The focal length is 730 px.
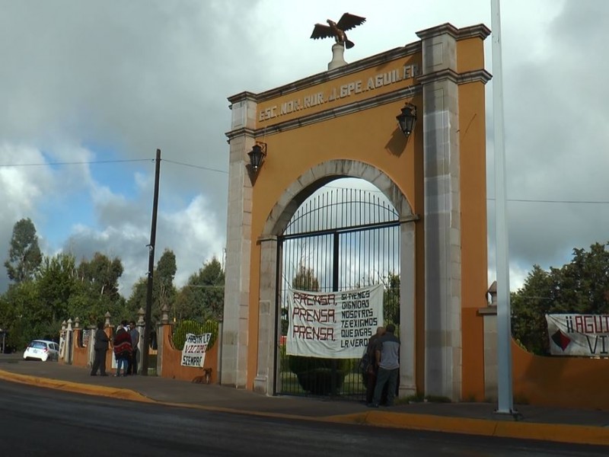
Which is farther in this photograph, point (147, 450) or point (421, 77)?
point (421, 77)

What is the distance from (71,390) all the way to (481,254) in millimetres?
10014

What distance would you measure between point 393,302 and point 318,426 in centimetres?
498

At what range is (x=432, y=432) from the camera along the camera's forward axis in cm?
1023

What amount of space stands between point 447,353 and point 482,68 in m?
5.43

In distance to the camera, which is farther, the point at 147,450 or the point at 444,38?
the point at 444,38

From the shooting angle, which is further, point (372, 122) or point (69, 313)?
point (69, 313)

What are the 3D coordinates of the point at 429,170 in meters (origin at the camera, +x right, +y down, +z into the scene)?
(2.39, -1.10, 13.90)

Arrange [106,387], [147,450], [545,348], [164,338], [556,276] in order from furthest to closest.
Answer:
[556,276] > [164,338] > [106,387] > [545,348] > [147,450]

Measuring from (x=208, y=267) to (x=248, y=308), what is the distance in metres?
46.7

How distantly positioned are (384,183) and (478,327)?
142 inches

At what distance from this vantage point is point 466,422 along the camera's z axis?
10414mm

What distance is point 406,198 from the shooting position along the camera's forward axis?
1444 centimetres

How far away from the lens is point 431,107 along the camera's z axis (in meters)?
14.0

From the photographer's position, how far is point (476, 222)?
13.6m

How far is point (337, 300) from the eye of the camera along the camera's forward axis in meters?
15.6

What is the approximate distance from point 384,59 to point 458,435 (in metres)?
8.35

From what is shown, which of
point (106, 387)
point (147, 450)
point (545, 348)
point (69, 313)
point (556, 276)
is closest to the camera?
point (147, 450)

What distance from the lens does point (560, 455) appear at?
7.68m

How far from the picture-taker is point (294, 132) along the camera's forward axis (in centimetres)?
1719

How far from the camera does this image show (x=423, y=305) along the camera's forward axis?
13.7m

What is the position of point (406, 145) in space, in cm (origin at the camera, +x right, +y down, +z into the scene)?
(206, -166, 1466)

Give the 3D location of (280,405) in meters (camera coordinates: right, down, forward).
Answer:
(-0.46, 3.36, 13.84)
